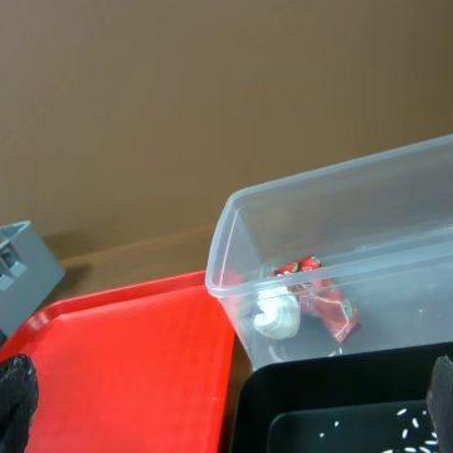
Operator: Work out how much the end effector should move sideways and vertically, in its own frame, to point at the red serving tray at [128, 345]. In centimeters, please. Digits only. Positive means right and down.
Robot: -11.1, 22.3
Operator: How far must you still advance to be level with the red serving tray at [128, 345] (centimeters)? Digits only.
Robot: 26.6
